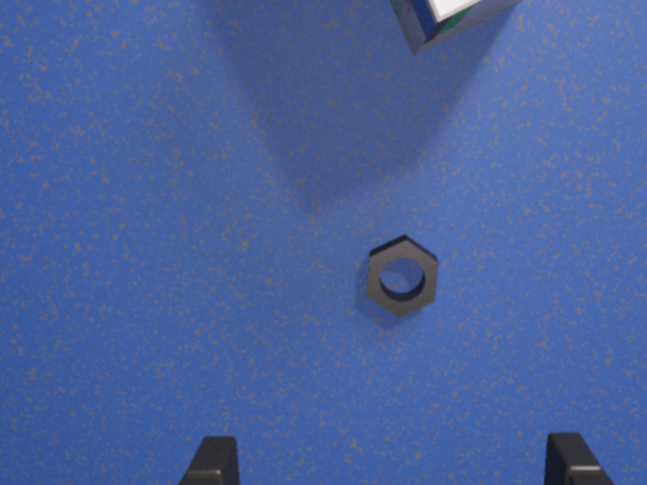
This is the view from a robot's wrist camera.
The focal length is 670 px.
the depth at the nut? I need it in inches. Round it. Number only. 10
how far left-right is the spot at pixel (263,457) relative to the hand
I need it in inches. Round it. left 2
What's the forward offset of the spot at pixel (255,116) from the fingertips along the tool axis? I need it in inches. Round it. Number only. 5
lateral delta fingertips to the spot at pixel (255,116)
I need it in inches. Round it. left 2
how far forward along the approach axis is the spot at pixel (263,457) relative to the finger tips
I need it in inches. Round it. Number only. 5
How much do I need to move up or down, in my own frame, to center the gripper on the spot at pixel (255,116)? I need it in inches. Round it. up 3
